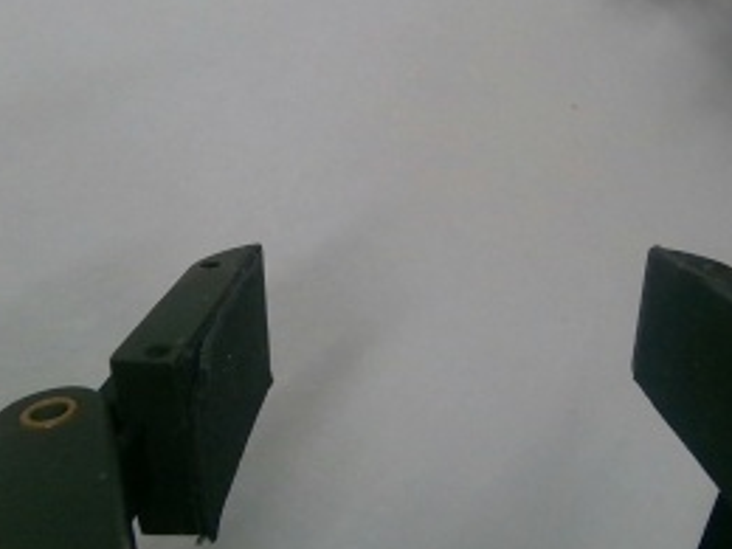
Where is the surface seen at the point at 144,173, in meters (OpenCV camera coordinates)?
(-0.059, -0.027, 0.165)

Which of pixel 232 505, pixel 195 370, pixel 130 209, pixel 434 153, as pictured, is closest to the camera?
pixel 195 370

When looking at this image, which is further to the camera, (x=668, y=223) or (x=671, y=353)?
(x=668, y=223)

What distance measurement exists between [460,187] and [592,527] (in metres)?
0.110

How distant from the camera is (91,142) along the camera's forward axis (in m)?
0.164

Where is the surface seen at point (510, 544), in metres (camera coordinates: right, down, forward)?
(0.037, 0.069, 0.153)

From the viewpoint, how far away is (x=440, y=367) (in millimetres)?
169

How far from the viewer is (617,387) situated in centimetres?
18.6

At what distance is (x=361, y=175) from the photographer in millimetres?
189

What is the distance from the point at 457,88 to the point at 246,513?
0.160 meters

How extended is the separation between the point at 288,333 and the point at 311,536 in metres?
0.049

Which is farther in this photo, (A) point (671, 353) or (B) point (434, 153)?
(B) point (434, 153)

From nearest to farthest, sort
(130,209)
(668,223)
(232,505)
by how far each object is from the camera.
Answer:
(232,505), (130,209), (668,223)

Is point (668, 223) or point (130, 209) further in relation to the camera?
point (668, 223)

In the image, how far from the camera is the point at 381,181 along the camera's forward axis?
0.191 meters

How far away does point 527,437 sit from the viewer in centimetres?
16.8

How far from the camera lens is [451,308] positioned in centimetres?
17.9

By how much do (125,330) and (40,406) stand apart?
0.075m

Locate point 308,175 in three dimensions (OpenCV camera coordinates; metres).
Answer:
(-0.017, -0.029, 0.183)

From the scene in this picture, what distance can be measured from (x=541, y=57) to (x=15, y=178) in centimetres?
19.6

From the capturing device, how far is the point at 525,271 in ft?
0.638

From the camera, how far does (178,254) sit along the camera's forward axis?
0.158 meters
